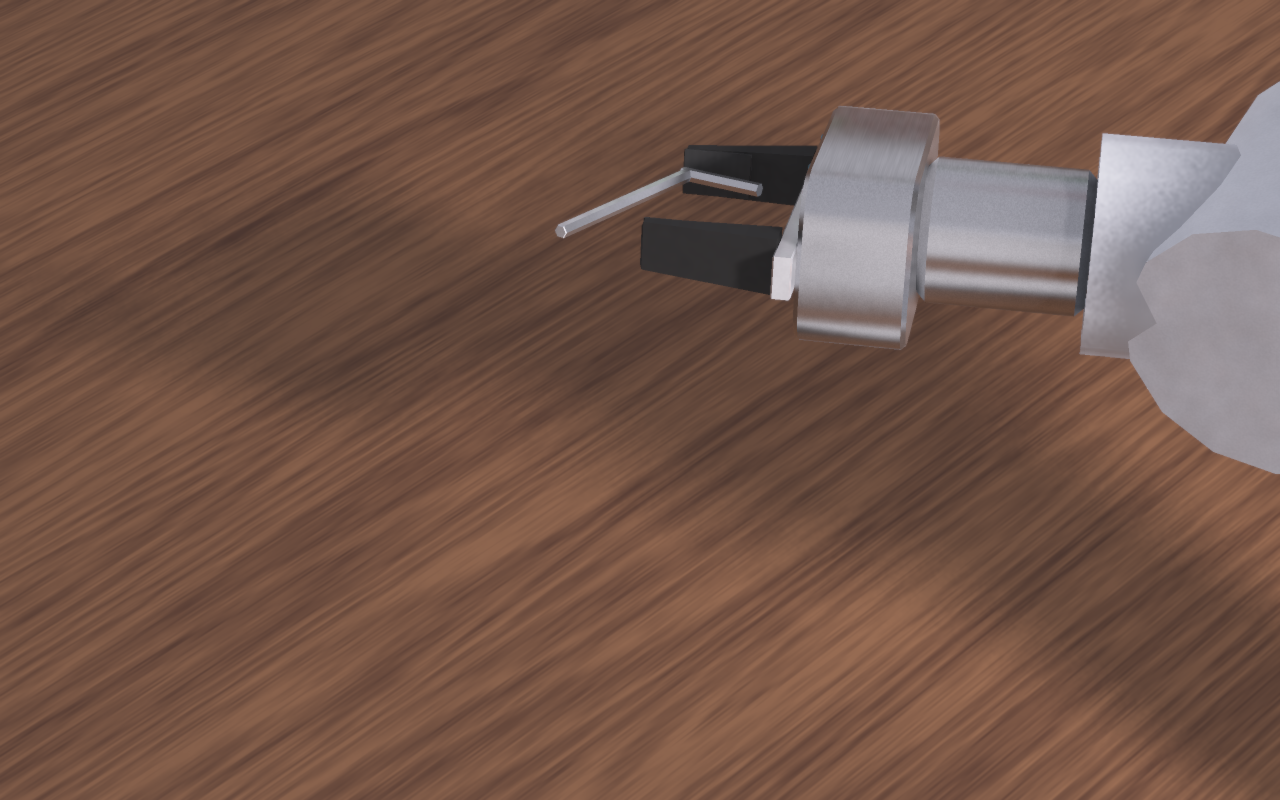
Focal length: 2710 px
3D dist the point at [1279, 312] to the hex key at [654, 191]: 0.206 m
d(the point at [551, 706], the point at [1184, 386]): 0.289 m
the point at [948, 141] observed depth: 1.259 m
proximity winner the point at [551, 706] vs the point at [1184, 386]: the point at [1184, 386]
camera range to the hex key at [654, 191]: 0.878 m
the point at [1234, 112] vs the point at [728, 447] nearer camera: the point at [728, 447]
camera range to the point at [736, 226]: 0.821 m
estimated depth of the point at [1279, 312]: 0.793 m
